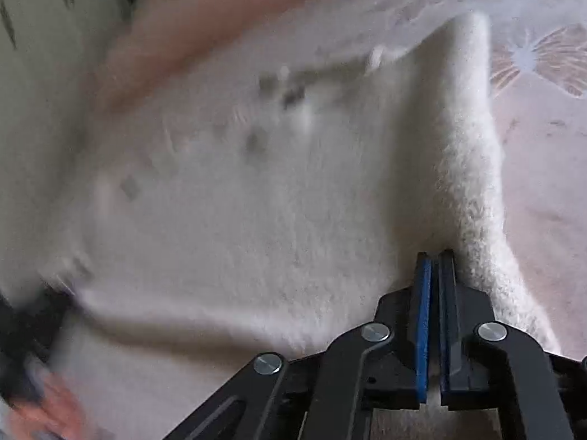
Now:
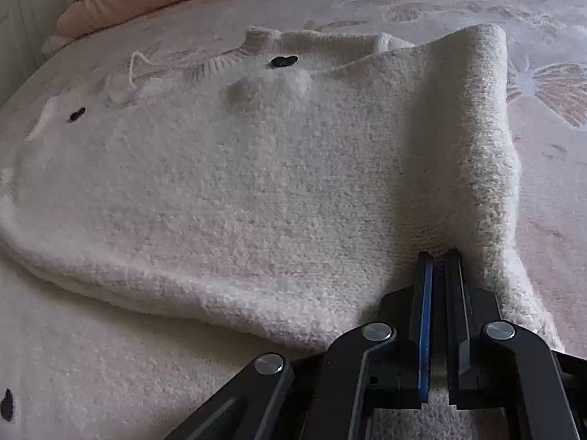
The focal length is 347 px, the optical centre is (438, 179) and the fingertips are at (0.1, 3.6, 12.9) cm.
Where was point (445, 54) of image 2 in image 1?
[426, 56]
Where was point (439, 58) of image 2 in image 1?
[422, 62]
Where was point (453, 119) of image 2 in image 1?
[430, 124]
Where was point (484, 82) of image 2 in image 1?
[458, 79]
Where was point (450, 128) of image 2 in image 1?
[427, 134]
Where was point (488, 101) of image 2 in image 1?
[461, 97]
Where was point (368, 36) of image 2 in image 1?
[363, 54]
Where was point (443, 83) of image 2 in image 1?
[424, 88]
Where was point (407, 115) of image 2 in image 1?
[394, 128]
